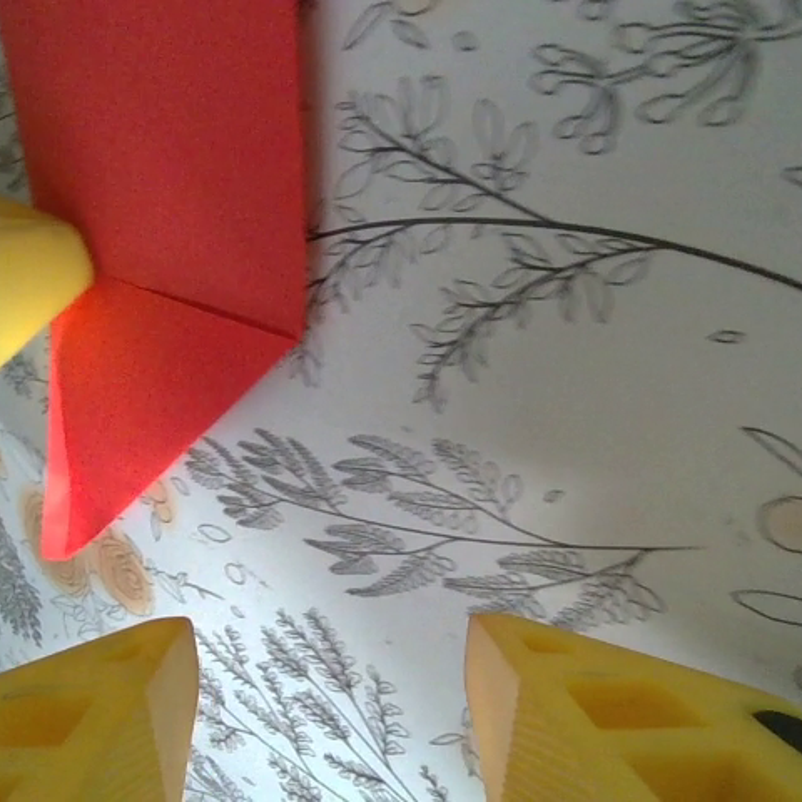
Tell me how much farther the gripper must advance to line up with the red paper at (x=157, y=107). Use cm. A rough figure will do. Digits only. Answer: 7
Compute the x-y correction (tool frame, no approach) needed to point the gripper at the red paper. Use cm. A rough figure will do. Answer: 3 left, 7 up
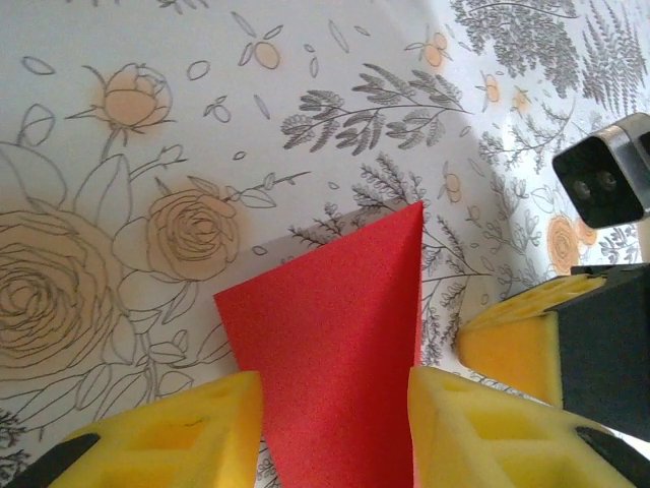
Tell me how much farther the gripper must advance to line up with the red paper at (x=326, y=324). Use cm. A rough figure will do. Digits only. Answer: 4
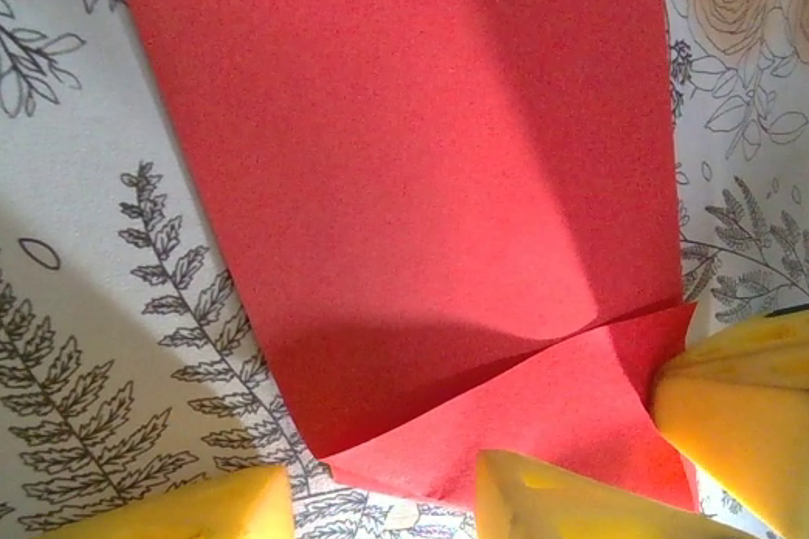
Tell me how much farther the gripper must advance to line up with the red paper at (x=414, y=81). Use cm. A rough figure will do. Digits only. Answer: 3
